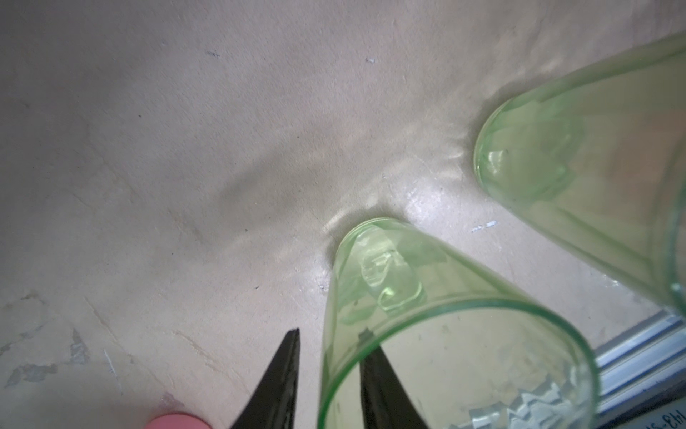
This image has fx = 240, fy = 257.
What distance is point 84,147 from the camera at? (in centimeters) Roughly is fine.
13 cm.
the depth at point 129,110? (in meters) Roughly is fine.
0.13 m.
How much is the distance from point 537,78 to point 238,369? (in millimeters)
256 mm.
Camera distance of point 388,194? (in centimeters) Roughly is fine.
14 cm.
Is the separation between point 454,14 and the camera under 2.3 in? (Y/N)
N.
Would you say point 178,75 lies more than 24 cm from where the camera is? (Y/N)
N.
